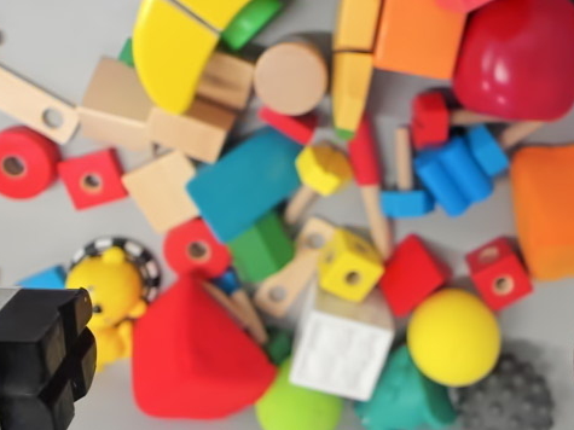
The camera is 396 millimetres above the table.
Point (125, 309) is 27 millimetres above the table.
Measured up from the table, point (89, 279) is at 31 millimetres.
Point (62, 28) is 0 millimetres above the table.
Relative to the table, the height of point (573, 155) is 18 millimetres.
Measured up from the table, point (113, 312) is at 33 millimetres.
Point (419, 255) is 15 millimetres above the table.
